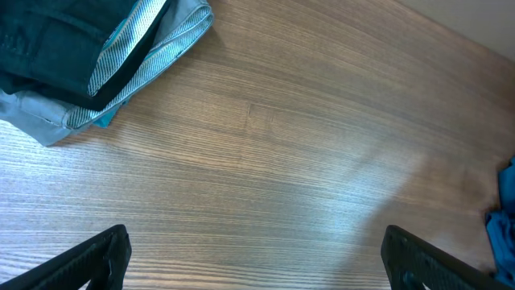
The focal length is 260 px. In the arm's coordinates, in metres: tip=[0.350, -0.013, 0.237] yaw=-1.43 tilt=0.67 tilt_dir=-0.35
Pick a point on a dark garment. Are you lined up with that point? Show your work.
Dark garment: at (56, 31)
Spot straight below the gripper: (187, 195)
Offset right in the image ≈ -0.110 m
Offset up in the image ≈ 0.127 m
Image right, in the arm's axes = (cos(yaw), sin(yaw)) = (cos(-1.43), sin(-1.43)) = (0.140, -0.990)
Image up, in the arm's axes = (-sin(yaw), cos(yaw)) = (0.990, 0.140)
Move = offset right × image right + offset up × image up = -0.110 × (0.140, -0.990) + 0.127 × (0.990, 0.140) = (0.110, 0.127) m
Goal = tip + move = (0.350, -0.013) + (0.110, 0.127) = (0.460, 0.114) m
Distance to move = √(0.110² + 0.127²) = 0.168 m
Lined up (within 0.02 m)? 0.168 ≥ 0.02, so no
